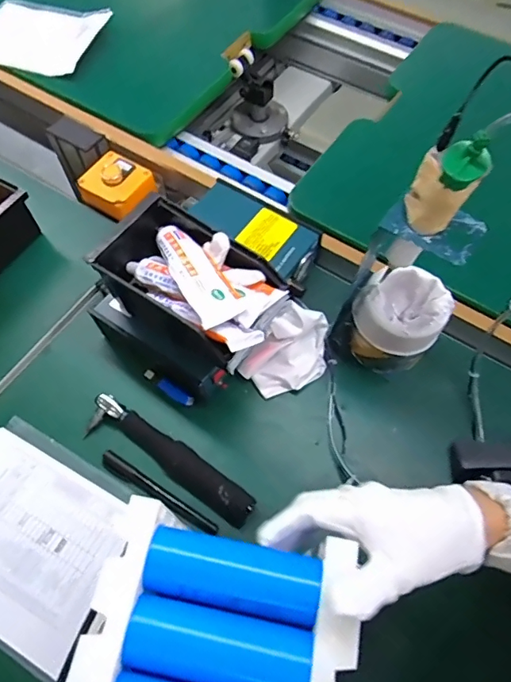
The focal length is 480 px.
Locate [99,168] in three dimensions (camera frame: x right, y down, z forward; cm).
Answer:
(-20.3, -22.4, 62.4)

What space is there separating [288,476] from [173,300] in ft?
0.711

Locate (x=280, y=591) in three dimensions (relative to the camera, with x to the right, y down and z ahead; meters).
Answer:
(0.016, 0.160, 0.307)

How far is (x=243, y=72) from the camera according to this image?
75.2 cm

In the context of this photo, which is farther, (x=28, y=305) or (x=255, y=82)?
(x=255, y=82)

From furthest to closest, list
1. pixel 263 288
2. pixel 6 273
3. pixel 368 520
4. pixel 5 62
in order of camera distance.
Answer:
pixel 5 62 → pixel 6 273 → pixel 263 288 → pixel 368 520

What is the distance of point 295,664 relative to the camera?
28.9 cm

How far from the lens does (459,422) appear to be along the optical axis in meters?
0.502

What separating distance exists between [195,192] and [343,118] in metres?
0.462

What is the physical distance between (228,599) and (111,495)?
0.709ft

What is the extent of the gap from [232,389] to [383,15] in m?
0.680

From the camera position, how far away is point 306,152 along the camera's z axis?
1.085 metres

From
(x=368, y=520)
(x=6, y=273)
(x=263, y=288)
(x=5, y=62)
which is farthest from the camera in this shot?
(x=5, y=62)

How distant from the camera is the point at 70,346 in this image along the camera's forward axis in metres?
0.557

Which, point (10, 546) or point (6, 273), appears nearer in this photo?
point (10, 546)

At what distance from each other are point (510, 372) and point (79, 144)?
0.629 meters

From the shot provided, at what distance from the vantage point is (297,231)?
22.07 inches

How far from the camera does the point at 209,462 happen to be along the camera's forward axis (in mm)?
505

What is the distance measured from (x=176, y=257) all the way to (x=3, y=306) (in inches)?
11.22

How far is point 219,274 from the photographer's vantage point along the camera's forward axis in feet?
1.476

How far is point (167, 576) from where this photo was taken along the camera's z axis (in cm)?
31.0

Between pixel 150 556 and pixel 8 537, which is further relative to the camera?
pixel 8 537

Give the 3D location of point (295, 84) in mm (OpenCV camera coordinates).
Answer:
(76, -484, 904)
